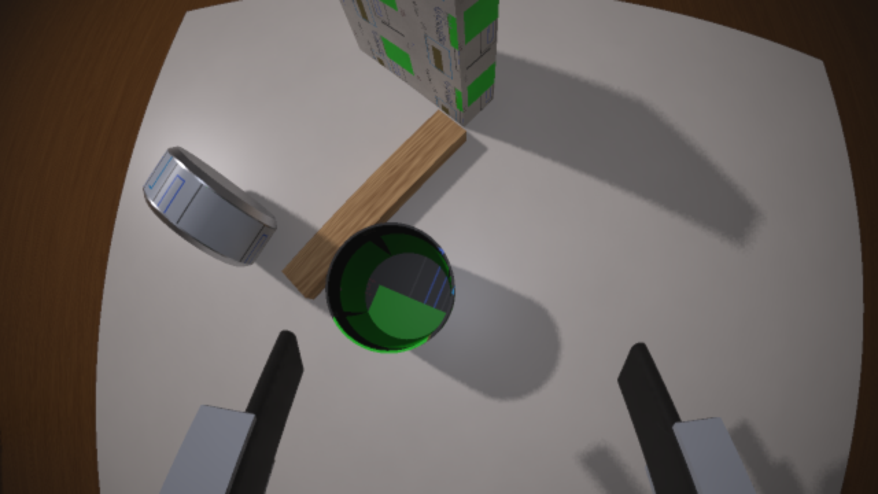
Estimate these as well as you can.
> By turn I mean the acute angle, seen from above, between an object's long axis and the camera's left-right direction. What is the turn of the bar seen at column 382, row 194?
47 degrees
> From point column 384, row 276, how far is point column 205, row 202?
11 cm
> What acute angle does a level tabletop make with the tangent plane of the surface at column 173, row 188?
7 degrees
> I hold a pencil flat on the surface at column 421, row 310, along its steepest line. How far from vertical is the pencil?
90 degrees
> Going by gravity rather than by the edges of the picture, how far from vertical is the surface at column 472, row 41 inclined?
0 degrees
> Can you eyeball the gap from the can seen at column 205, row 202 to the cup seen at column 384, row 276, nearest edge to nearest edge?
5 cm
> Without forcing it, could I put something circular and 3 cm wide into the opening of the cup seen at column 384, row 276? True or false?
true
